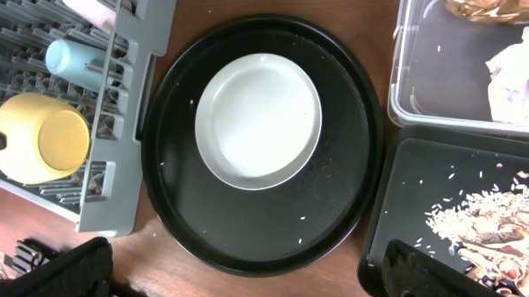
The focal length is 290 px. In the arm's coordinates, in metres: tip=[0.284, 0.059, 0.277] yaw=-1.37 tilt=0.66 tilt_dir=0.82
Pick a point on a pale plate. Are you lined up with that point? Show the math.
Pale plate: pixel (259, 114)
Where the gripper would land, going straight down: (340, 196)
Error right in the picture: about -0.108 m
Error up in the picture: about 0.113 m
Picture right, in the arm's axes = (cos(yaw), sin(yaw)) = (cos(-1.37), sin(-1.37)) = (0.199, -0.980)
Picture up, in the arm's axes = (-sin(yaw), cos(yaw)) = (0.980, 0.199)
Move = error right * picture right + error up * picture up = -0.108 * (0.199, -0.980) + 0.113 * (0.980, 0.199) = (0.089, 0.128) m
Target = tip + move = (0.284, 0.059) + (0.089, 0.128) = (0.373, 0.187) m
Length of the move = sqrt(0.089^2 + 0.128^2) = 0.156 m
Lined up (within 0.02 m)? 0.156 >= 0.02, so no
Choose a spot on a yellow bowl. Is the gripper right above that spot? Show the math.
Yellow bowl: pixel (42, 124)
Where the gripper would land, going straight down: (340, 196)
Error right in the picture: about -0.324 m
Error up in the picture: about 0.086 m
Picture right, in the arm's axes = (cos(yaw), sin(yaw)) = (cos(-1.37), sin(-1.37)) = (0.199, -0.980)
Picture up, in the arm's axes = (-sin(yaw), cos(yaw)) = (0.980, 0.199)
Move = error right * picture right + error up * picture up = -0.324 * (0.199, -0.980) + 0.086 * (0.980, 0.199) = (0.020, 0.335) m
Target = tip + move = (0.284, 0.059) + (0.020, 0.335) = (0.304, 0.394) m
Length of the move = sqrt(0.020^2 + 0.335^2) = 0.336 m
Lined up (within 0.02 m)? 0.336 >= 0.02, so no
